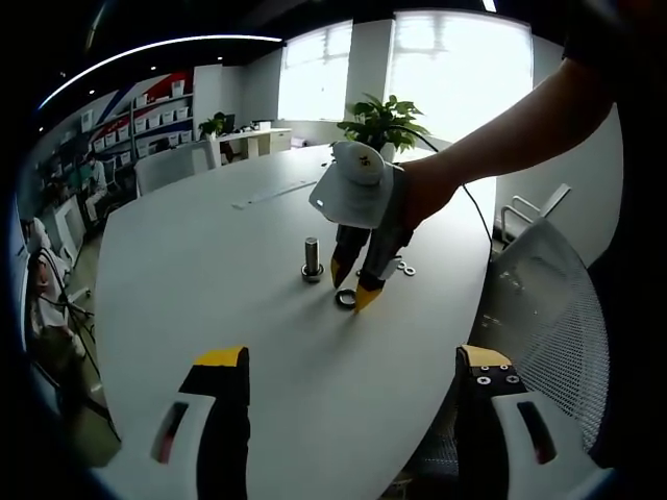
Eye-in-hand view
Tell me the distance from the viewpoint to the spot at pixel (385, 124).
Relative to the camera, the spot at pixel (385, 124) sits at a depth of 86.0 cm.
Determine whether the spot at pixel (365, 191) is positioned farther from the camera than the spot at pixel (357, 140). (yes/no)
no
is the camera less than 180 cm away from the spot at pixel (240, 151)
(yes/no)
no
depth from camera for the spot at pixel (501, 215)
Relative to the camera, the spot at pixel (501, 215) sits at a depth of 119.6 cm.
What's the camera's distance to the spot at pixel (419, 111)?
From where the picture was taken, the spot at pixel (419, 111) is about 79.0 cm away.
